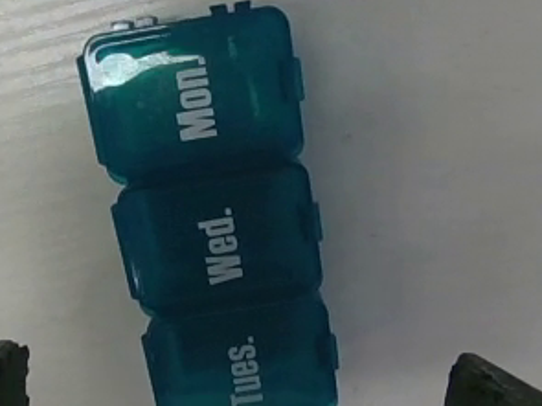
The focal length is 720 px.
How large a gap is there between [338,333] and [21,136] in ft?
0.286

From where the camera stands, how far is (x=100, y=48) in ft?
0.448

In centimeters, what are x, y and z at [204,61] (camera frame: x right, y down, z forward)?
(-1.2, -2.6, 13.7)

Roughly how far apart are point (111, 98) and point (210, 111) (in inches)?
0.74

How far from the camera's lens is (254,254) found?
0.479 feet

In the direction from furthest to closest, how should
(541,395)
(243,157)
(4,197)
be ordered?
(4,197) → (243,157) → (541,395)

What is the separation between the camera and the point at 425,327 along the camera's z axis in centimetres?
17.6

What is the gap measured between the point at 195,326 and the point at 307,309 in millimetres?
24

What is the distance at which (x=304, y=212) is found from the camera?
0.477 feet

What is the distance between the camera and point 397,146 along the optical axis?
0.164m

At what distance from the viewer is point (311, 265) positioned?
148 millimetres

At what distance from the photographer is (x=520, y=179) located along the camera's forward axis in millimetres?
167

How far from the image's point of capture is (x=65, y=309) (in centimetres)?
17.0

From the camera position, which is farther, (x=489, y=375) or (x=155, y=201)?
(x=155, y=201)

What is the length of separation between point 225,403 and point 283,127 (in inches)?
2.35

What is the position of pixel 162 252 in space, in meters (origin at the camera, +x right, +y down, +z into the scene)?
(-0.022, 0.010, 0.145)

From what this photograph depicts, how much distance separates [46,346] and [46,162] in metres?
0.046

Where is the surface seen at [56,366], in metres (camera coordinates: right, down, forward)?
(-0.053, 0.041, 0.174)

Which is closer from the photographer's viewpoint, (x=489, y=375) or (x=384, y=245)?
(x=489, y=375)

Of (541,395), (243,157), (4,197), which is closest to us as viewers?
(541,395)

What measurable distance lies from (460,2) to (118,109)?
7.5 centimetres

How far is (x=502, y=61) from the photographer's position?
6.31 inches
